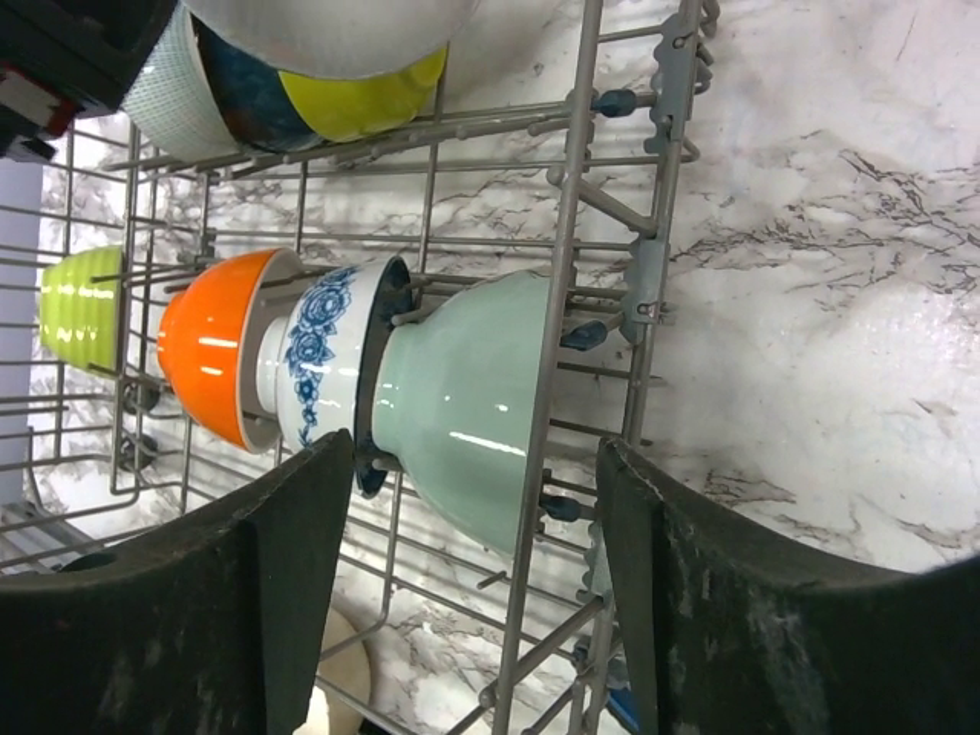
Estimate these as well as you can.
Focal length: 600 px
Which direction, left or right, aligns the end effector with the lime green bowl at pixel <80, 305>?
left

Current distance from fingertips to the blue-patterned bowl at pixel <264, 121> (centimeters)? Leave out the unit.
23.5

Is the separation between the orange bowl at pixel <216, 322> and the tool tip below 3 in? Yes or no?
No.

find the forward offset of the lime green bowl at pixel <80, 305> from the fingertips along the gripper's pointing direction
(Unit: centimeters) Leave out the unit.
22.2

